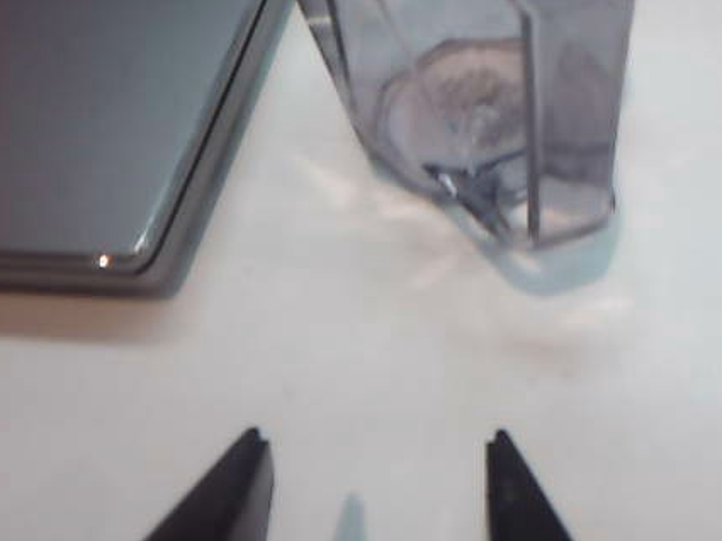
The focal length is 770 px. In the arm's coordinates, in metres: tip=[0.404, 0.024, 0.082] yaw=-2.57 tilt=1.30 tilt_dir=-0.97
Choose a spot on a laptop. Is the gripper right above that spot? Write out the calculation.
Laptop: pixel (63, 7)
Spot straight below the gripper: below the image
Error right in the image ≈ -0.113 m
Error up in the image ≈ 0.148 m
Image right, in the arm's axes = (cos(yaw), sin(yaw)) = (cos(-2.57), sin(-2.57)) = (-0.841, -0.541)
Image up, in the arm's axes = (-sin(yaw), cos(yaw)) = (0.541, -0.841)
Move = error right × image right + error up × image up = -0.113 × (-0.841, -0.541) + 0.148 × (0.541, -0.841) = (0.175, -0.063) m
Target = tip + move = (0.404, 0.024) + (0.175, -0.063) = (0.579, -0.039) m
Distance to move = √(0.175² + (-0.063)²) = 0.186 m
Lined up (within 0.02 m)? 0.186 ≥ 0.02, so no
